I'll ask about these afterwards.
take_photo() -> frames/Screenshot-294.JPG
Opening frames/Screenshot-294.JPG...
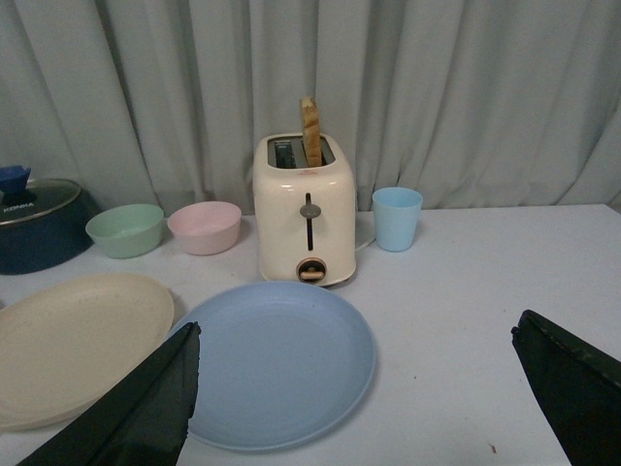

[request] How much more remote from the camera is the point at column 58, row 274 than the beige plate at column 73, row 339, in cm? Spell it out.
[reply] Thirteen centimetres.
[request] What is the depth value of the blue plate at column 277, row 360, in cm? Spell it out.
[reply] Forty-two centimetres.
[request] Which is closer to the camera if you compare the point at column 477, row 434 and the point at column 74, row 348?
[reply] The point at column 477, row 434.
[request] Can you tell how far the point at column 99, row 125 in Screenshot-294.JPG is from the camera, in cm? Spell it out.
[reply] Sixty-one centimetres.
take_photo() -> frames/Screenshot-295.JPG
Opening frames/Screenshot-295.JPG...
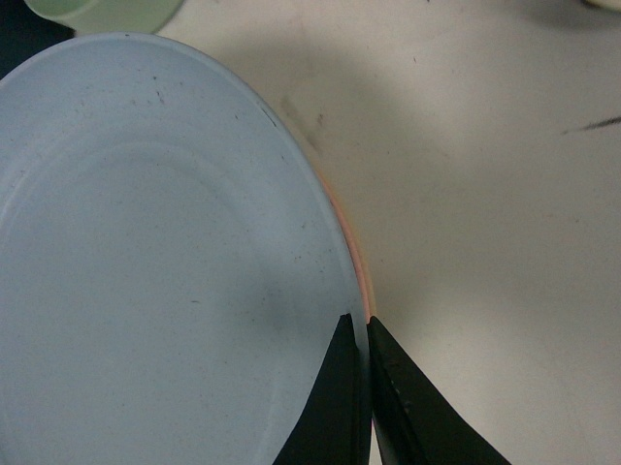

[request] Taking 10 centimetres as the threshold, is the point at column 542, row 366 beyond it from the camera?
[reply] Yes.
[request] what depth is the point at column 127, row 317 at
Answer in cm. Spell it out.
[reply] Fifteen centimetres.
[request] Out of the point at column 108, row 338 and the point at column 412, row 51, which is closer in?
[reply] The point at column 108, row 338.
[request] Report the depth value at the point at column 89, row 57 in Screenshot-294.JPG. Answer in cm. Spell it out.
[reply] Fifty-five centimetres.
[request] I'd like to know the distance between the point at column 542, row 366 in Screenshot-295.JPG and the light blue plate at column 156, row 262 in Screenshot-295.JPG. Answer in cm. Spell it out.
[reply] Fifteen centimetres.
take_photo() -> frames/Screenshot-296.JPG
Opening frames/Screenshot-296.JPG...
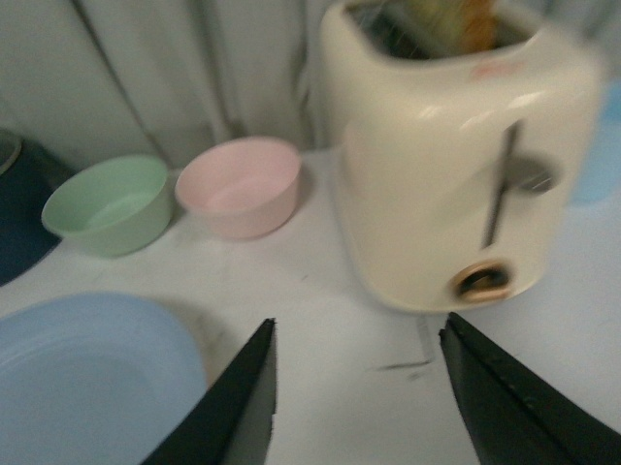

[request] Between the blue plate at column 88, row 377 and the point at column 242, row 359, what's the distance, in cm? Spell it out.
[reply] Twenty-six centimetres.
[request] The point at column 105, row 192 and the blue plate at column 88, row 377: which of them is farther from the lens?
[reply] The point at column 105, row 192.
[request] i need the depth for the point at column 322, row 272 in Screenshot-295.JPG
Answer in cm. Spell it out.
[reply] Twelve centimetres.
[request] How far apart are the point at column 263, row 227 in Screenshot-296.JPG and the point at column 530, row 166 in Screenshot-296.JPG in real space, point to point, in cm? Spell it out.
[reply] Twenty-three centimetres.
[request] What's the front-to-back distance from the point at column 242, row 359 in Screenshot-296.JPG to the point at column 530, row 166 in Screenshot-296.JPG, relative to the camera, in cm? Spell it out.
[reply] Eight centimetres.
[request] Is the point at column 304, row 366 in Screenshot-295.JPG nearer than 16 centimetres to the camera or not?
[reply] Yes.
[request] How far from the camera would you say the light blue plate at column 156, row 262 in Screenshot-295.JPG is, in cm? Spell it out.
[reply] Fifteen centimetres.
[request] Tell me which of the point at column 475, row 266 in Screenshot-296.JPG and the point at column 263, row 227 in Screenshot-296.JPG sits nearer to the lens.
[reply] The point at column 475, row 266 in Screenshot-296.JPG.
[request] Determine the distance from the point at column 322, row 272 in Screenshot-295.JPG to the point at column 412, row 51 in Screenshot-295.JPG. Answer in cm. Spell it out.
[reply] Thirteen centimetres.
